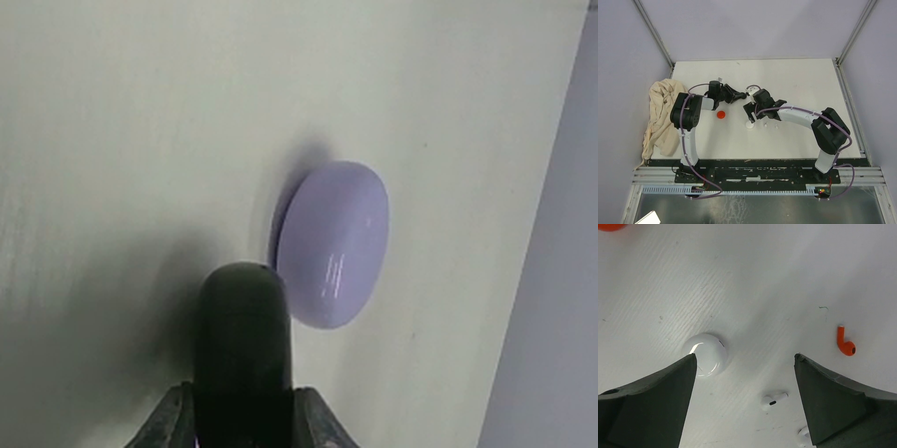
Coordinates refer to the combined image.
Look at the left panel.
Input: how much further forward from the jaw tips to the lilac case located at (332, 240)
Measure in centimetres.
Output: Approximately 5.0 cm
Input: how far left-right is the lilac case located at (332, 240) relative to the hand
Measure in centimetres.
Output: 2.3 cm to the right
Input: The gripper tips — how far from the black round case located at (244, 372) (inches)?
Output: Approximately 0.6 in
